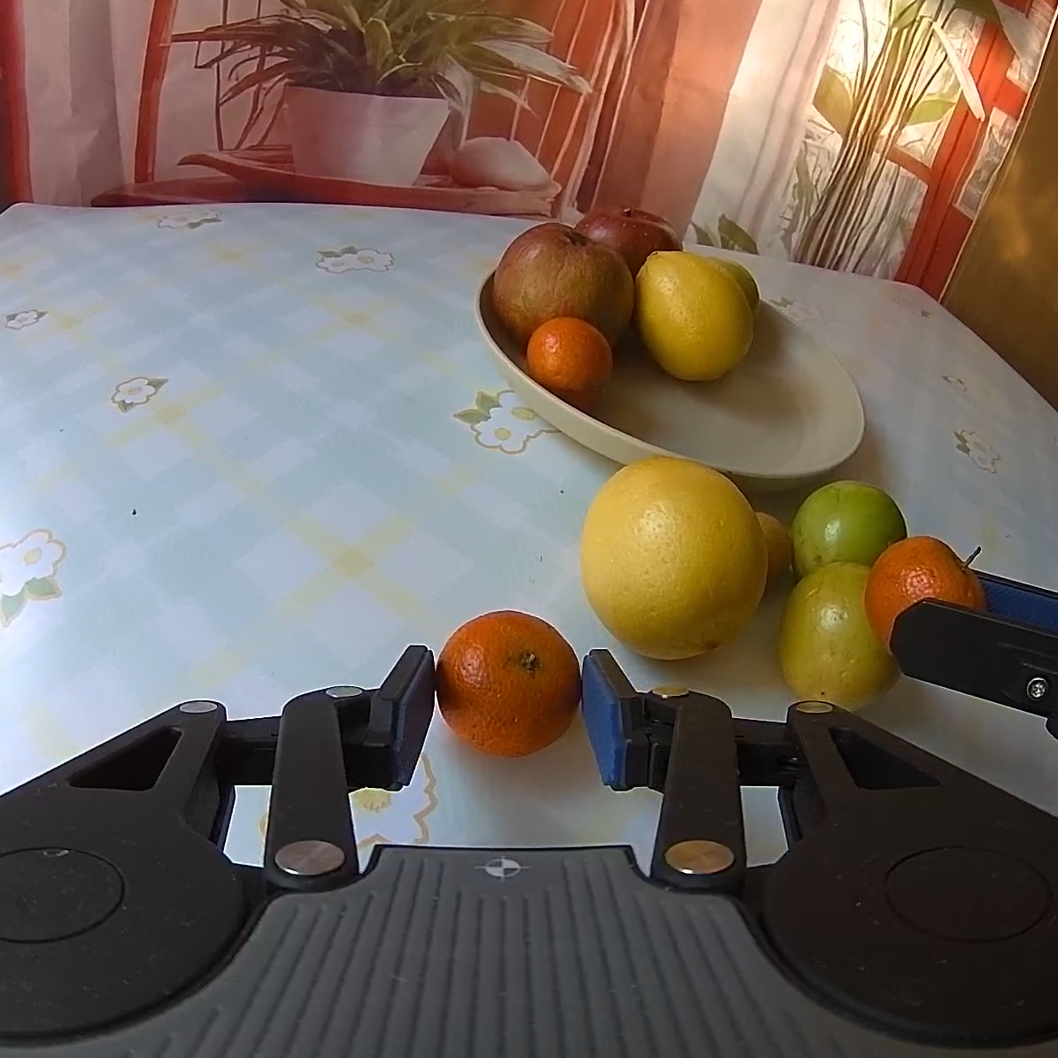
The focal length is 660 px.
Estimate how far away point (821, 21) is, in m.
0.446
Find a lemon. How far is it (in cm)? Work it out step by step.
Position in the image: (672, 540)
Opposite edges: (673, 459), (673, 659)
Span in the image = 659 - 459 = 200 px
Actual span ~ 5.7 cm
Depth = focal length * actual span / span in the image = 660 * 5.7 / 200 = 18.8 cm
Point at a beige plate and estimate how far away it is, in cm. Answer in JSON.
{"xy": [784, 416], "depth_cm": 30.8}
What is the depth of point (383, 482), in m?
0.237
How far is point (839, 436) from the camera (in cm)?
27.8
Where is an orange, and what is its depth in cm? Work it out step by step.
Position in the image: (509, 675)
Opposite edges: (507, 610), (507, 756)
Span in the image = 756 - 610 = 146 px
Actual span ~ 3.5 cm
Depth = focal length * actual span / span in the image = 660 * 3.5 / 146 = 15.8 cm
